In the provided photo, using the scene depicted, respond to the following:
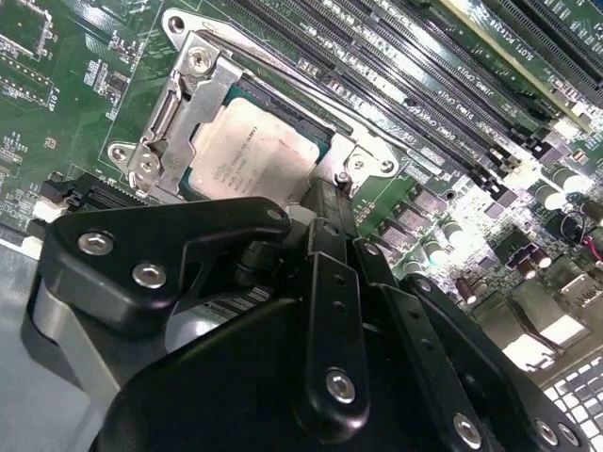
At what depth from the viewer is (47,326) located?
2.86 inches

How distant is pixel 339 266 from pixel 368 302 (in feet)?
0.051

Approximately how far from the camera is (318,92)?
0.456 feet

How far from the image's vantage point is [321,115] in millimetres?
144

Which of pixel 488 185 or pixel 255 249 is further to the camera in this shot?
pixel 488 185

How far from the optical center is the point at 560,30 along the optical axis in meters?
0.122

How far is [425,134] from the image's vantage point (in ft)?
0.483

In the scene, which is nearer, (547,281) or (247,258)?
(247,258)

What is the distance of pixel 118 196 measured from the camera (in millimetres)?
159

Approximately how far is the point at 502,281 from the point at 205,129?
0.520 ft

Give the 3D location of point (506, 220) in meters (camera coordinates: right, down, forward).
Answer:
(0.094, -0.001, 0.169)

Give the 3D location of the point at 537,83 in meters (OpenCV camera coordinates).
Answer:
(0.088, -0.052, 0.136)

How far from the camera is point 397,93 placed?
0.457 feet

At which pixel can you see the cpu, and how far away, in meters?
(249, 156), 0.144 meters

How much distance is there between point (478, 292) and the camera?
0.188 metres

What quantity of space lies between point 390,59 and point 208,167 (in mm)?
79

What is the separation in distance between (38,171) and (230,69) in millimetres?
96

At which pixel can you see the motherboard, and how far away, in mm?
[57, 56], 134 mm

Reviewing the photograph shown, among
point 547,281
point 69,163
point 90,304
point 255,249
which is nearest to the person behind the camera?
point 90,304
